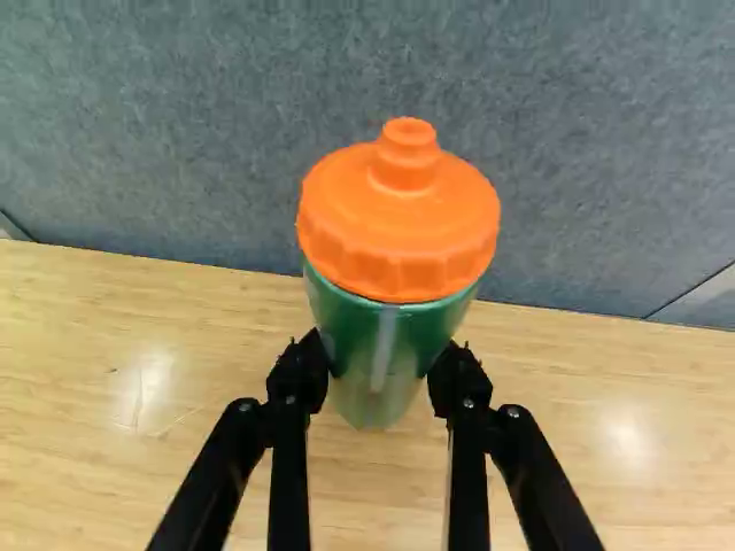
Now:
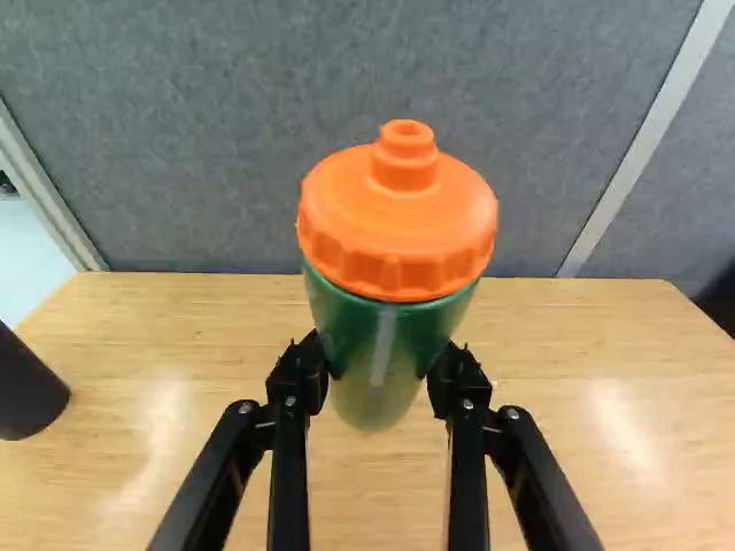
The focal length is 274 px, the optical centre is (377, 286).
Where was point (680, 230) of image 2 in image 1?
out of view
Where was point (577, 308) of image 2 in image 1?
[690, 386]
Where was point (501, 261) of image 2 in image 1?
[586, 286]
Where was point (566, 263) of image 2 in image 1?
[681, 301]
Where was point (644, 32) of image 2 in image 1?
out of view
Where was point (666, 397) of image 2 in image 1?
out of view
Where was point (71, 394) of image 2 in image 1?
out of view
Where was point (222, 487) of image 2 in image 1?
on the gripper
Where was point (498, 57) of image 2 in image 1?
out of view
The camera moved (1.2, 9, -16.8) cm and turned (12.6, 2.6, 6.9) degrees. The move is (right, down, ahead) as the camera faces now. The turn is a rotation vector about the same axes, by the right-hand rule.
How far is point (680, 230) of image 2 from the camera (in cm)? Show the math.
In image 1: out of view, so can't triangulate
Depth ≈ 46.0 cm
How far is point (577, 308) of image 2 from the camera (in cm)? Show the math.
In image 1: (690, 386)
Lens distortion: too large to triangulate
Depth ≈ 43.3 cm
